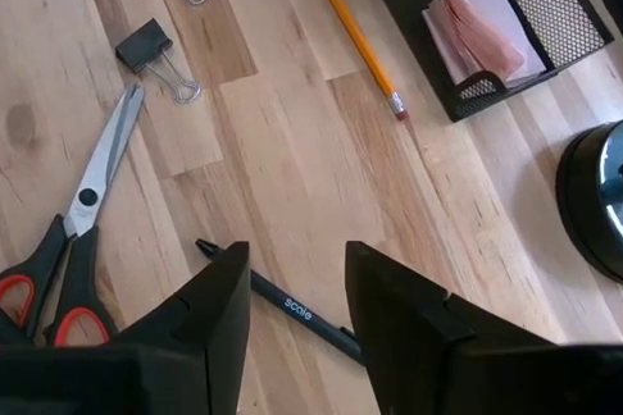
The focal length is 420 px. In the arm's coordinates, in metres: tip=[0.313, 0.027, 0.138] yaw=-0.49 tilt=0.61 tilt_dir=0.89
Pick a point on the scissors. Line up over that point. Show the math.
Scissors: at (72, 231)
Going straight down, the gripper lands at: (251, 273)
Gap right in the image ~ -0.105 m
Gap up in the image ~ 0.022 m
Image right, in the arm's axes = (cos(yaw), sin(yaw)) = (cos(-0.49), sin(-0.49)) = (0.882, -0.471)
Image up, in the arm's axes = (-sin(yaw), cos(yaw)) = (0.471, 0.882)
Move = gap right * image right + gap up * image up = -0.105 * (0.882, -0.471) + 0.022 * (0.471, 0.882) = (-0.082, 0.069) m
New position = tip + move = (0.313, 0.027) + (-0.082, 0.069) = (0.231, 0.096) m
Distance to move = sqrt((-0.082)**2 + 0.069**2) = 0.107 m
Lined up to begin with (within 0.02 m)? 0.107 >= 0.02, so no
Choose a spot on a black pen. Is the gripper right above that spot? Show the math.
Black pen: at (340, 337)
Going straight down, the gripper lands at: (251, 273)
Gap right in the image ~ 0.054 m
Gap up in the image ~ -0.038 m
Image right, in the arm's axes = (cos(yaw), sin(yaw)) = (cos(-0.49), sin(-0.49)) = (0.882, -0.471)
Image up, in the arm's axes = (-sin(yaw), cos(yaw)) = (0.471, 0.882)
Move = gap right * image right + gap up * image up = 0.054 * (0.882, -0.471) + (-0.038) * (0.471, 0.882) = (0.030, -0.059) m
New position = tip + move = (0.313, 0.027) + (0.030, -0.059) = (0.343, -0.032) m
Distance to move = sqrt(0.030**2 + (-0.059)**2) = 0.066 m
Lined up (within 0.02 m)? 0.066 >= 0.02, so no
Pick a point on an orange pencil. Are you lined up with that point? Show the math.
Orange pencil: at (360, 41)
Going straight down, the gripper lands at: (251, 273)
Gap right in the image ~ 0.078 m
Gap up in the image ~ 0.164 m
Image right, in the arm's axes = (cos(yaw), sin(yaw)) = (cos(-0.49), sin(-0.49)) = (0.882, -0.471)
Image up, in the arm's axes = (-sin(yaw), cos(yaw)) = (0.471, 0.882)
Move = gap right * image right + gap up * image up = 0.078 * (0.882, -0.471) + 0.164 * (0.471, 0.882) = (0.146, 0.108) m
New position = tip + move = (0.313, 0.027) + (0.146, 0.108) = (0.459, 0.135) m
Distance to move = sqrt(0.146**2 + 0.108**2) = 0.182 m
Lined up (within 0.02 m)? 0.182 >= 0.02, so no
